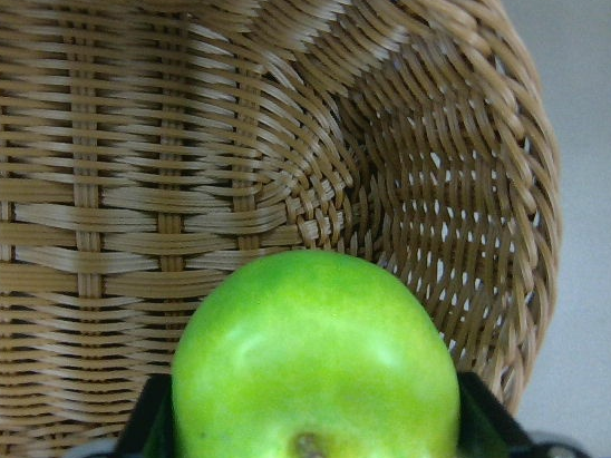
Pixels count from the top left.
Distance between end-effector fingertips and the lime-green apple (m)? roughly 0.028 m
